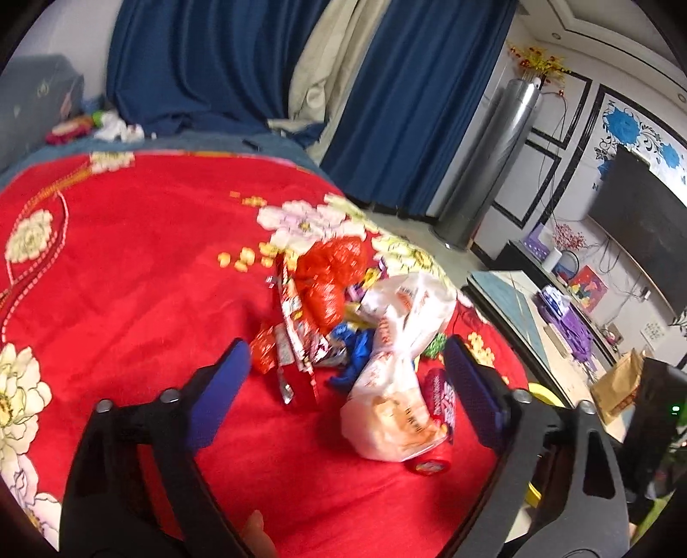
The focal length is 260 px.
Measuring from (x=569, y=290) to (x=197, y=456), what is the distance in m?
2.335

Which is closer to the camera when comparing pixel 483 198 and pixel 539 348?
pixel 539 348

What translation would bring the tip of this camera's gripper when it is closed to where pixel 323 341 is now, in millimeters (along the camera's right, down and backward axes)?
(-14, 12, -45)

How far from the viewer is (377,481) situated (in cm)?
14.4

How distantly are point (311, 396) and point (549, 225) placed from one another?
2.456 meters

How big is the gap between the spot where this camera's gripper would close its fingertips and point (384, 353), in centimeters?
6.4

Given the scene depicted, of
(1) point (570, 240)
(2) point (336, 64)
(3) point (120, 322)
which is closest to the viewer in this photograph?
(3) point (120, 322)

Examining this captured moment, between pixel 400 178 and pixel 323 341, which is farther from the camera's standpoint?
pixel 400 178

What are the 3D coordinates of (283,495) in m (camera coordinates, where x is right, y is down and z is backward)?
(-0.037, 0.137, -0.117)

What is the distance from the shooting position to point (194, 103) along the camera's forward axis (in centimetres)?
100.5

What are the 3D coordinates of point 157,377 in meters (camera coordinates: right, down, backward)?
(-0.130, 0.073, -0.141)

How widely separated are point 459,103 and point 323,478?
234.1cm

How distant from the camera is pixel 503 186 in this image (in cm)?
208.8

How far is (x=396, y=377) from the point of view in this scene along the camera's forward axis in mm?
165

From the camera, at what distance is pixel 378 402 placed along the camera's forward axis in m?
0.134

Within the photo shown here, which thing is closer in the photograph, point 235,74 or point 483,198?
point 235,74

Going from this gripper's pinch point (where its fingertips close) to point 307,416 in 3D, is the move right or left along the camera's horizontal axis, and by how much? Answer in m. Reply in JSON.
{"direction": "left", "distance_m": 0.026}

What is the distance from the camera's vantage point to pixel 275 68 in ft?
3.673

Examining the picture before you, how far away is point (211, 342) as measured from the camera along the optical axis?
183 mm

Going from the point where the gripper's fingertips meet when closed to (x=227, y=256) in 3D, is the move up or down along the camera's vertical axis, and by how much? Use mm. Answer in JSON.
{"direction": "up", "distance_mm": 52}

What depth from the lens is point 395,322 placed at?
20.4cm

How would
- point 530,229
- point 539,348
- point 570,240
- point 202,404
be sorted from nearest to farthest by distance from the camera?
point 202,404
point 539,348
point 570,240
point 530,229

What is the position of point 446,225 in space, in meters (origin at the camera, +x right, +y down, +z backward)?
(0.966, -0.446, -2.325)

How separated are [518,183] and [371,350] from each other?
8.347 ft

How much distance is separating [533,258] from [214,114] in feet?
7.719

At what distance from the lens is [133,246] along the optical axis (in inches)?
8.55

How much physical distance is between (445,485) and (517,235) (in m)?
2.497
